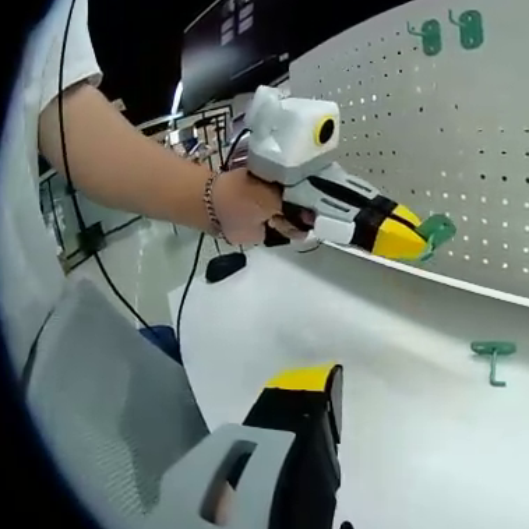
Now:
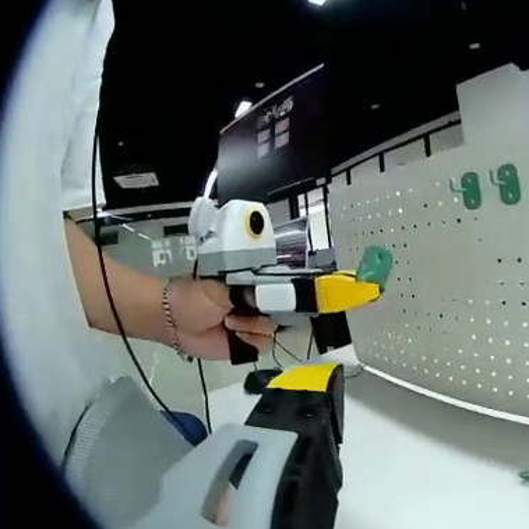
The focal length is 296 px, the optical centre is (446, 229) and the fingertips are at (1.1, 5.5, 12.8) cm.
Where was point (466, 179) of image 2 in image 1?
[427, 26]
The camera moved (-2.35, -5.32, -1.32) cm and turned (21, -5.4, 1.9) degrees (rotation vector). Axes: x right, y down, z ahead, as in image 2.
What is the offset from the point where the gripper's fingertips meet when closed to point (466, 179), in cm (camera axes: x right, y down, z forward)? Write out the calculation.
Match in image 1: (427, 26)
Lens distortion: too large to triangulate
Estimated depth: about 35.7 cm
Right of the camera: about 2.4 cm
Down from the camera: about -6.2 cm
Offset = (right, down, depth) - fingertips = (2.4, -6.2, 35.7) - (1.1, 5.5, 12.8) = (1.3, -11.7, 22.9) cm
Between the fingers? no
